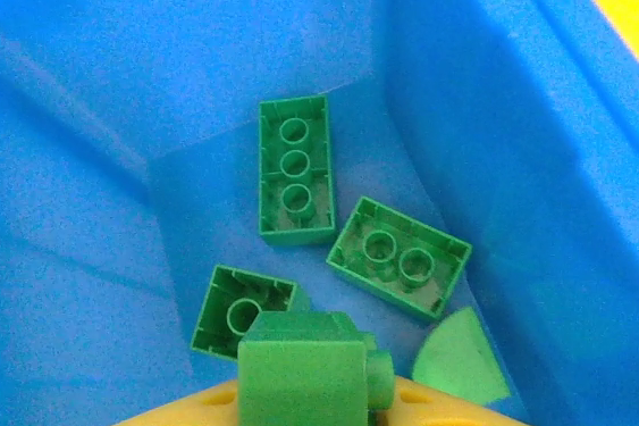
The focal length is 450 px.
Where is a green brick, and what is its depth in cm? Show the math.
Pixel: (301, 376)
Edges: (237, 404), (391, 404)
Apparent size = 391 - 237 = 154 px
True size ≈ 2.4 cm
Distance from the camera = focal length · true size / apparent size = 450 · 2.4 / 154 = 7.0 cm
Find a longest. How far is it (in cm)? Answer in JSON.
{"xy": [297, 183], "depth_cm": 19.4}
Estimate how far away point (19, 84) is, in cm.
14.7
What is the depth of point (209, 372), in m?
0.194
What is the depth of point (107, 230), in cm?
16.8
